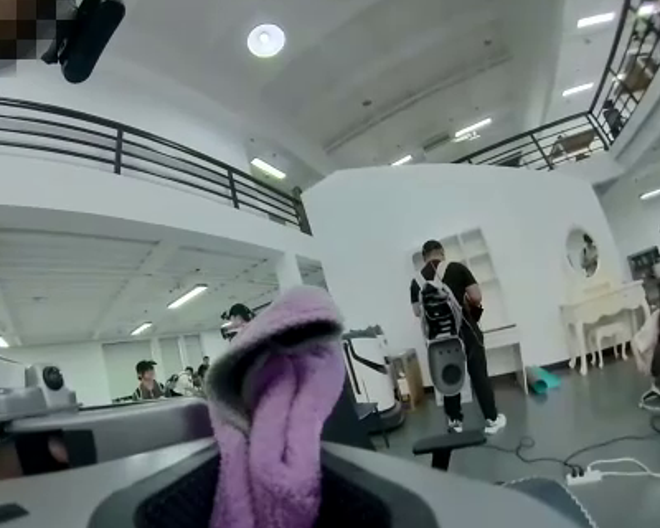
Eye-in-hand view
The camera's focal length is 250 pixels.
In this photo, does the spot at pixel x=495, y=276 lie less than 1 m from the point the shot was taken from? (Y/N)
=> N.
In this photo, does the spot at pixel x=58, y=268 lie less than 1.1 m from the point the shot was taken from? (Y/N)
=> N.
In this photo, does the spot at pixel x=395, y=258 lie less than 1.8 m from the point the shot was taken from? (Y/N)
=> N.
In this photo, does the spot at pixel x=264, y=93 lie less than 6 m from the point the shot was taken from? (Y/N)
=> Y.
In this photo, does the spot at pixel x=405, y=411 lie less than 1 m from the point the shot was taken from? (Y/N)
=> N.
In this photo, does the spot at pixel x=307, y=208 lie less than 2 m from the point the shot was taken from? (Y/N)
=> N.
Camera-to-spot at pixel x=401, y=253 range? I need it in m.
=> 3.11 m.
